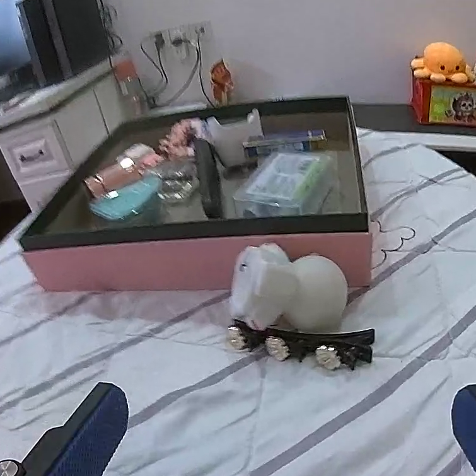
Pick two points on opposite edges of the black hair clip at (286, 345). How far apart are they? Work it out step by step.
Physical span: about 9.0 cm
Endpoints: (227, 341), (372, 351)
Span in the image = sqrt((372 - 227)^2 + (351 - 341)^2) = 145 px
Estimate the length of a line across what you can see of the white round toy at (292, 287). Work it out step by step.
Physical span: about 6.8 cm
Endpoints: (232, 285), (347, 290)
Span in the image = sqrt((347 - 232)^2 + (290 - 285)^2) = 115 px
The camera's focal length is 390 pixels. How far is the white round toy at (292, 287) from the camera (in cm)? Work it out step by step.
Depth = focal length * physical span / span in the image = 390 * 6.8 / 115 = 23.1 cm
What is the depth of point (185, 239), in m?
0.252
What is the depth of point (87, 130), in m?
1.139
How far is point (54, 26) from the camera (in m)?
0.918
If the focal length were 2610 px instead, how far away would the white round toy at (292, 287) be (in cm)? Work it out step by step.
Depth = focal length * physical span / span in the image = 2610 * 6.8 / 115 = 154.3 cm
